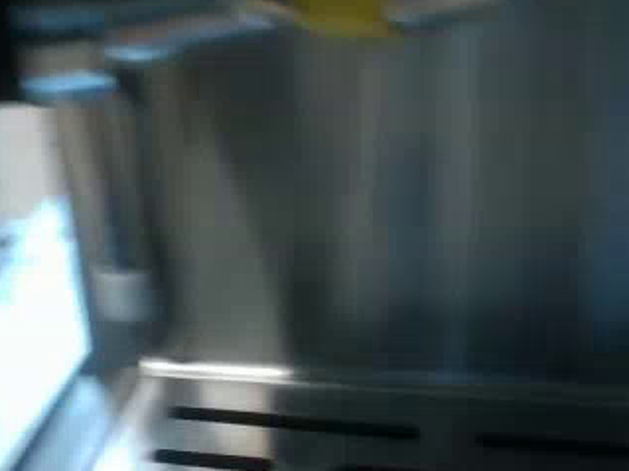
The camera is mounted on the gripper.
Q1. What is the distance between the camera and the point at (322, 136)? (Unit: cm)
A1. The point at (322, 136) appears at a camera distance of 27.6 cm.

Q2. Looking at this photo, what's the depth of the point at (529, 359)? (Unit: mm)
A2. From where the picture was taken, the point at (529, 359) is about 297 mm away.

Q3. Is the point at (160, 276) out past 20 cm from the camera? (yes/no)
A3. Yes

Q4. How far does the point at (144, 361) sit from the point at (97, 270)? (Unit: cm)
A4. A string stretched from the point at (97, 270) to the point at (144, 361) would measure 3.2 cm.

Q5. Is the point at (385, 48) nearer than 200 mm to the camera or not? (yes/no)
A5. No

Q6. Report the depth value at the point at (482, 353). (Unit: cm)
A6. From the lens, the point at (482, 353) is about 30.0 cm away.

